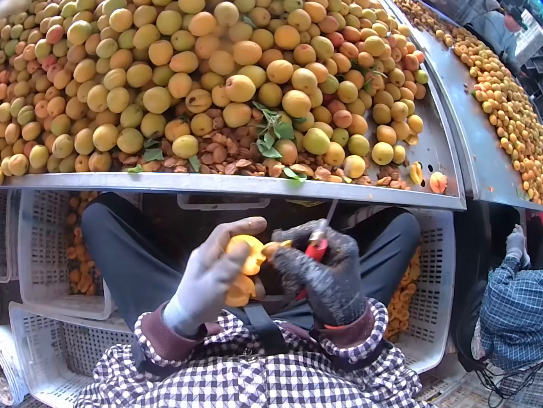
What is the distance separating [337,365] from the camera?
26.9 cm

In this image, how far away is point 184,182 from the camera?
329mm

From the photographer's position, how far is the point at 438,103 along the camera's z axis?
1.567ft

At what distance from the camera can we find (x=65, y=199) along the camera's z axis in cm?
67.4

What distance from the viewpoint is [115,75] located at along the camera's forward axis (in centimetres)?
28.4

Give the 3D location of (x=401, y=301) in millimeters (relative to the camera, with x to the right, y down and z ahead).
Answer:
(476, 338, 714)

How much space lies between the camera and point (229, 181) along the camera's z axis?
0.343m

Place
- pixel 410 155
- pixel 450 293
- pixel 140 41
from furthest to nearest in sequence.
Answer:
pixel 450 293
pixel 410 155
pixel 140 41

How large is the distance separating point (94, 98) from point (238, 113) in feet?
0.827

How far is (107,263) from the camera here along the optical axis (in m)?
0.299

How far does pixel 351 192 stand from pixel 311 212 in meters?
0.450

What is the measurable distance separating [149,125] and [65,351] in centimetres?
97.2

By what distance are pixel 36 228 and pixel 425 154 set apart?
1139 millimetres

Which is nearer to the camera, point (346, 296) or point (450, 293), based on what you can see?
point (346, 296)

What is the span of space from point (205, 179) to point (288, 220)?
568mm

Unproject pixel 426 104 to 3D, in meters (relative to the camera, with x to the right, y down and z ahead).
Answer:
(0.434, -0.266, 0.511)

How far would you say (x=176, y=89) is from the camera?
326mm

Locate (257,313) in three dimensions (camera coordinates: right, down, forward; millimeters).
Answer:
(-19, 176, 360)

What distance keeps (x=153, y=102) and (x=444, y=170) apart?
2.077ft

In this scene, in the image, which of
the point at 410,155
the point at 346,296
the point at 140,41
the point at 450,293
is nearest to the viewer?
the point at 346,296

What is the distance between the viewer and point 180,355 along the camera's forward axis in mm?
218

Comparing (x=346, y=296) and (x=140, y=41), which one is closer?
(x=346, y=296)
